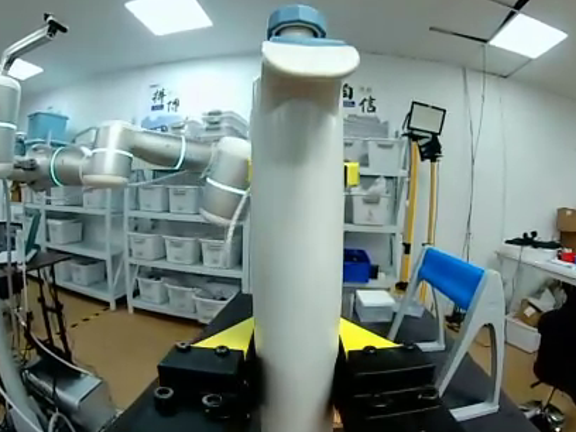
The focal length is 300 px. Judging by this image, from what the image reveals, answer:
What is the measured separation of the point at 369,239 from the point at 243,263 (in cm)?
117.0

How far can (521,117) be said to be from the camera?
2.42 meters

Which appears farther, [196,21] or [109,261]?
[109,261]

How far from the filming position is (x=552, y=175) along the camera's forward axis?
93.37 inches

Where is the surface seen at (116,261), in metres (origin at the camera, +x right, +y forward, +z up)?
(-1.776, 2.692, -0.475)

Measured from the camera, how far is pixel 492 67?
2311 mm

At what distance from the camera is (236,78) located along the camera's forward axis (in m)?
2.77

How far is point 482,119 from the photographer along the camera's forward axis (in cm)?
248.3

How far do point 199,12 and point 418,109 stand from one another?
1868 mm

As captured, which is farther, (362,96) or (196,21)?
(362,96)

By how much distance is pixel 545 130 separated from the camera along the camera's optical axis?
236.6 cm

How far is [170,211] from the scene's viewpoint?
242.8 centimetres

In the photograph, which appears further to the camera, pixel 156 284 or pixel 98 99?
pixel 98 99

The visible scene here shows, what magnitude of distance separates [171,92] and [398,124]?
2.37 m

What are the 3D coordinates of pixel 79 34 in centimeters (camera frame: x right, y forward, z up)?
(-206.2, 196.7, 175.8)

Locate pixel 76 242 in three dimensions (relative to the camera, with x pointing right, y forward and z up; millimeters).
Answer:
(-2417, 2776, -303)

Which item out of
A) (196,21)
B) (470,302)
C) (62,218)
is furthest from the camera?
(62,218)

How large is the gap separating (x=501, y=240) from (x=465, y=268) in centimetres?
282.4

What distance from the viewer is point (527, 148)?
242.1cm

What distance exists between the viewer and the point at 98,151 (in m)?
0.66

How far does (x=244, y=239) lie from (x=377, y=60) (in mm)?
2148

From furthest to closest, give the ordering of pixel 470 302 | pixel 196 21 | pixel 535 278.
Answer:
pixel 535 278, pixel 196 21, pixel 470 302

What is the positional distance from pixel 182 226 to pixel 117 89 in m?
1.94
